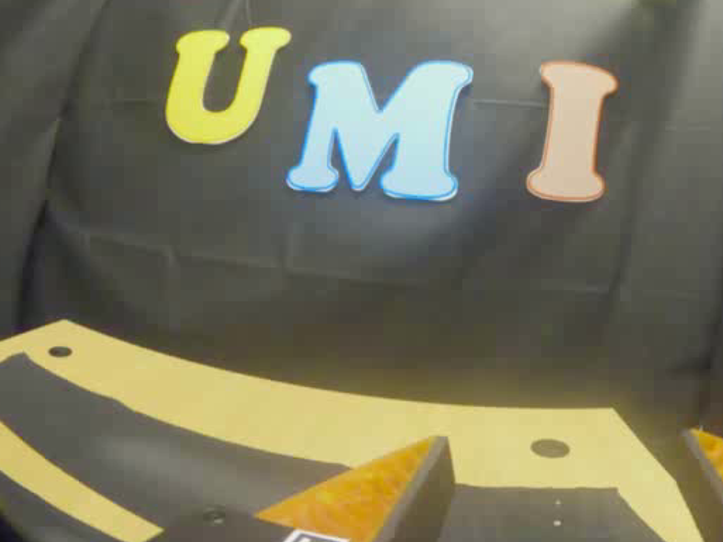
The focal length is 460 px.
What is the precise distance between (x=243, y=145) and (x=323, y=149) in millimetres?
243

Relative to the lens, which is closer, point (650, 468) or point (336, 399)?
point (650, 468)

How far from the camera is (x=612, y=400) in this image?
82.4 cm

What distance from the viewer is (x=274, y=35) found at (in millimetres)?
1066

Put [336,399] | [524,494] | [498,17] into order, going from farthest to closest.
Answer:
1. [498,17]
2. [336,399]
3. [524,494]

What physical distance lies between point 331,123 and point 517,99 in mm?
422

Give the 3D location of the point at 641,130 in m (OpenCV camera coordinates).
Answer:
(0.597, -0.360, 0.815)

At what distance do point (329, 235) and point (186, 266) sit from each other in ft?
1.333

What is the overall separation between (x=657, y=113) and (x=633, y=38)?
0.836 ft

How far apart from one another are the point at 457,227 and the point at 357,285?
24.9cm

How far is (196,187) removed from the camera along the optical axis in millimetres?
1096

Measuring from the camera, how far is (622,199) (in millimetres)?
825

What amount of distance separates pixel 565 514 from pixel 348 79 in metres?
1.001

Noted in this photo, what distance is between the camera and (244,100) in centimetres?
107.0

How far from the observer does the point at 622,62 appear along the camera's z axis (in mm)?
832

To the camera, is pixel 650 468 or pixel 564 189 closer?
pixel 650 468

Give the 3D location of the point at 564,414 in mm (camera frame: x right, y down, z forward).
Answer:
(284, 254, 607)

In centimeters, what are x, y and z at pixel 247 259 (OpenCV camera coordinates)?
(-27.1, -2.3, 104.0)

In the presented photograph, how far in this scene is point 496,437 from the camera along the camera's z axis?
56.1 centimetres

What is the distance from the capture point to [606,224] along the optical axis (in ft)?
2.731

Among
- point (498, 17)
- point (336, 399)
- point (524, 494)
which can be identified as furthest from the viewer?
point (498, 17)

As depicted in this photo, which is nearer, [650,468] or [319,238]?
[650,468]

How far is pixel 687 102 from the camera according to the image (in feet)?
2.470
